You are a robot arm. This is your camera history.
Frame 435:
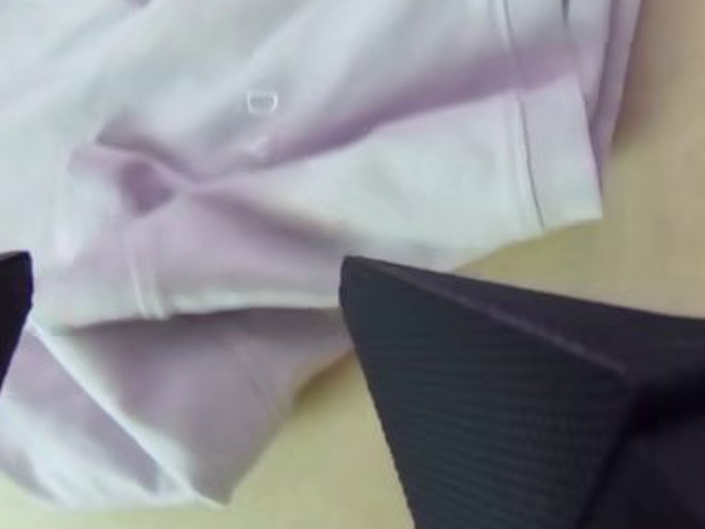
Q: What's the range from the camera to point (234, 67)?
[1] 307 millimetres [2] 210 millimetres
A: 2
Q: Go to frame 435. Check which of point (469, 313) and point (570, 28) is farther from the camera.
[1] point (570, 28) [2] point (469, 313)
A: 1
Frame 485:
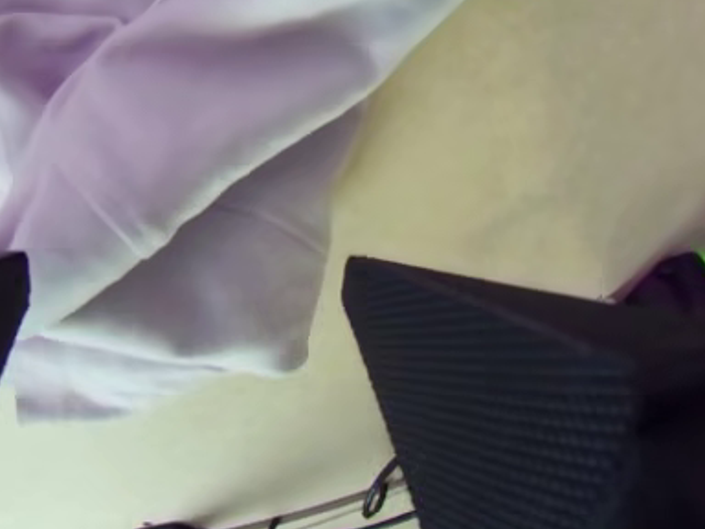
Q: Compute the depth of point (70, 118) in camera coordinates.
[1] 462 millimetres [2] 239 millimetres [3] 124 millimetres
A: 3
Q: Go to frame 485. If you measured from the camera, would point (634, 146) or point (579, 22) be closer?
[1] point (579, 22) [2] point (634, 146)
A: 1
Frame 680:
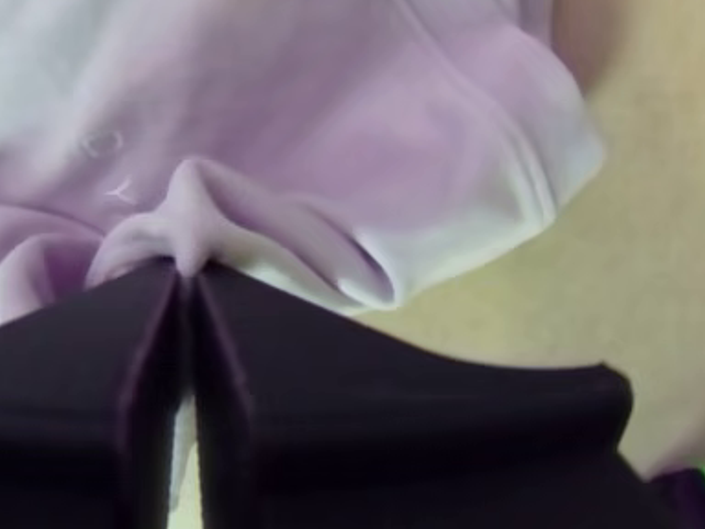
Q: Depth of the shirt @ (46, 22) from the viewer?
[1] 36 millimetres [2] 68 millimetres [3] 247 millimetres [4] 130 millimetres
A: 4
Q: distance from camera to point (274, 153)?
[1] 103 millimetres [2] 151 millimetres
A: 2
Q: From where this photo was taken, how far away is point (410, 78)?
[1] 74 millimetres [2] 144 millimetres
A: 2
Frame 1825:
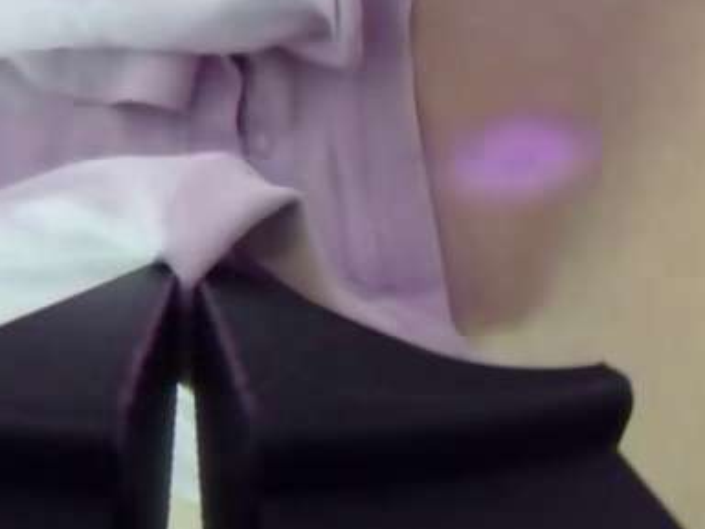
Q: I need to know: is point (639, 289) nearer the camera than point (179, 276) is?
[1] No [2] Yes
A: 1
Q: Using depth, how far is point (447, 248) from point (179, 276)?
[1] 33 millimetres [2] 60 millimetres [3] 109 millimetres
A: 3
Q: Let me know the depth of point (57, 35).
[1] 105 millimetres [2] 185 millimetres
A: 2
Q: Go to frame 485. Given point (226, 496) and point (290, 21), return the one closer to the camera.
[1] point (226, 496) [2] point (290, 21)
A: 2
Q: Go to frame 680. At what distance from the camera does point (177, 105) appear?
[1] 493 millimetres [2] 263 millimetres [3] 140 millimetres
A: 3
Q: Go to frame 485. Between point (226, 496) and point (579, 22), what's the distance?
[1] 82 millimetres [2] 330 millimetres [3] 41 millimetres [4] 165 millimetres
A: 2
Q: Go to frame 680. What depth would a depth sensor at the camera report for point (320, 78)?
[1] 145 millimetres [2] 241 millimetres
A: 1
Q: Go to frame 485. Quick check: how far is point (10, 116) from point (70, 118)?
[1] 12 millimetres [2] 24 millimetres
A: 2
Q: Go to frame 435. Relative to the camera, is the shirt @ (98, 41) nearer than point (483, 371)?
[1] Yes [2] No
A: 2
